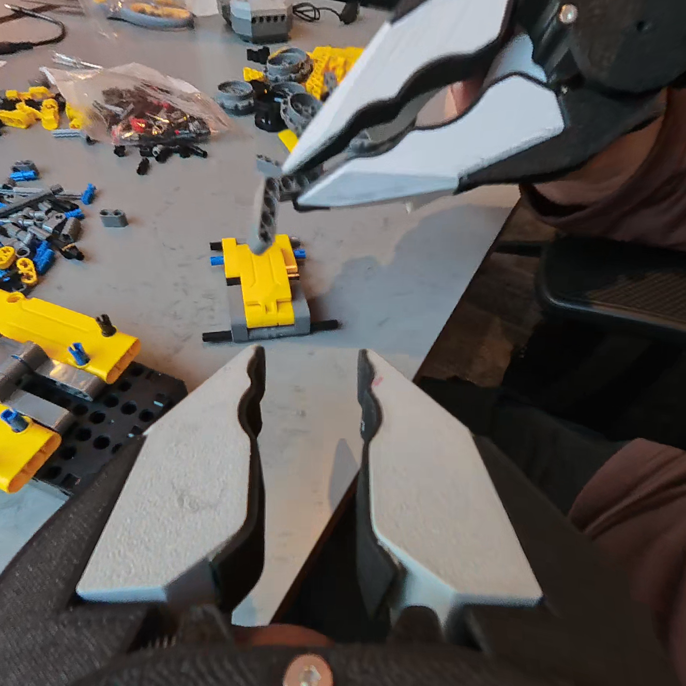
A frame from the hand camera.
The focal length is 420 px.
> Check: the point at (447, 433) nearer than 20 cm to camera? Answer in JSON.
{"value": true}
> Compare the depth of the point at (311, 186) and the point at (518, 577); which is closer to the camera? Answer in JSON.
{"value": "point at (518, 577)"}
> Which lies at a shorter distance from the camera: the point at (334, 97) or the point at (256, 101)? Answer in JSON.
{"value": "point at (334, 97)"}
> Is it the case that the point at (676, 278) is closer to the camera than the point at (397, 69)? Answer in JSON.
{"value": false}
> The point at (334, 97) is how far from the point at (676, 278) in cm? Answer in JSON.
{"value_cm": 23.5}
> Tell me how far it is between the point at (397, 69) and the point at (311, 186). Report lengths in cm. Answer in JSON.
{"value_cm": 5.1}
